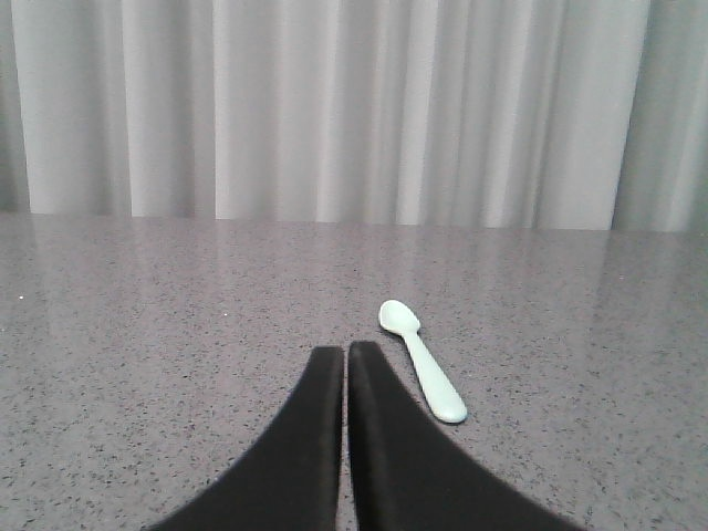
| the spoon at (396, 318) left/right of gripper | Right. |
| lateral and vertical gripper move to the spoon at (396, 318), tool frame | 2.0 inches right, 6.0 inches down. |
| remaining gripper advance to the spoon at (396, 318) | 11.8 inches. |
